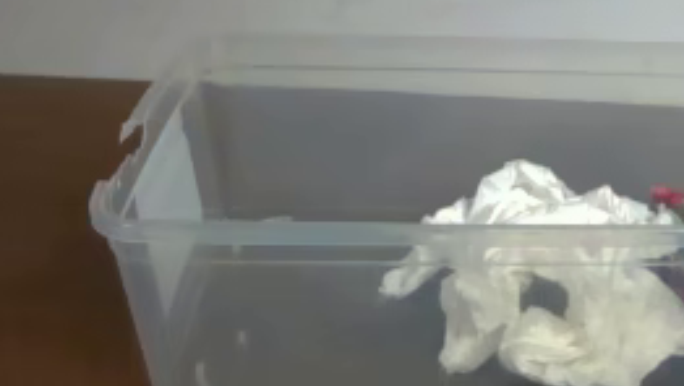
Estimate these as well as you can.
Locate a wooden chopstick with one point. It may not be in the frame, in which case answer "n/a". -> n/a
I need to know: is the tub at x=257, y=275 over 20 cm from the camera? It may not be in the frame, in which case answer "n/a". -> Yes.
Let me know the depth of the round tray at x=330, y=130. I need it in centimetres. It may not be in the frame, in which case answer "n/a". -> n/a
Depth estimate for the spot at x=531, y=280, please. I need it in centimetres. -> Around 28.6 cm.
